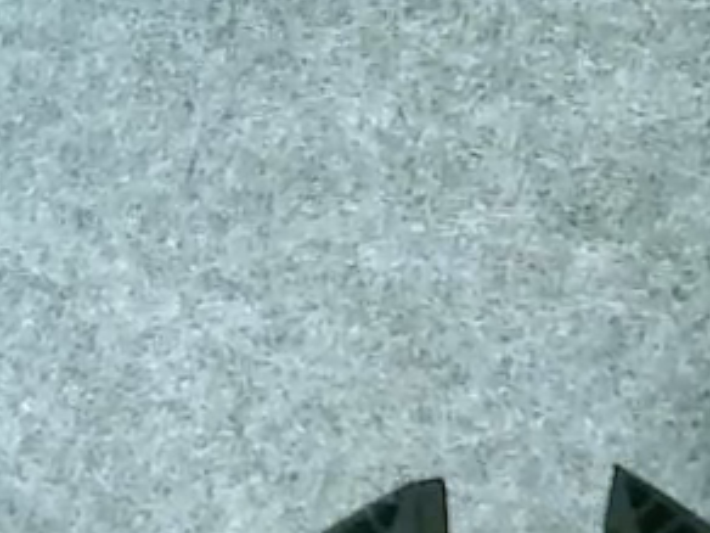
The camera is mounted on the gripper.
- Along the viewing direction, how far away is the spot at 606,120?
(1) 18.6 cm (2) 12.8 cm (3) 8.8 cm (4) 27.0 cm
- (1) 18.6 cm
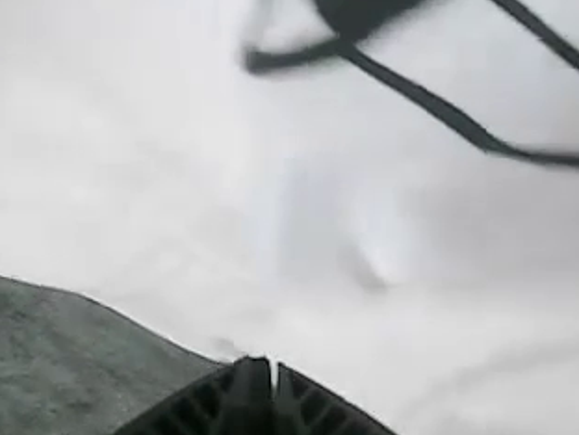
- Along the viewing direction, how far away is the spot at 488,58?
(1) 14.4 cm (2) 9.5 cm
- (1) 14.4 cm
